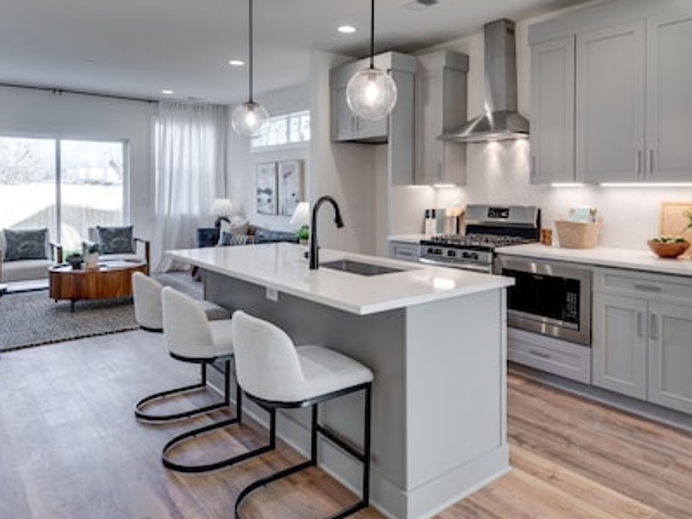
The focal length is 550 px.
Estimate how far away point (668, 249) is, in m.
3.422
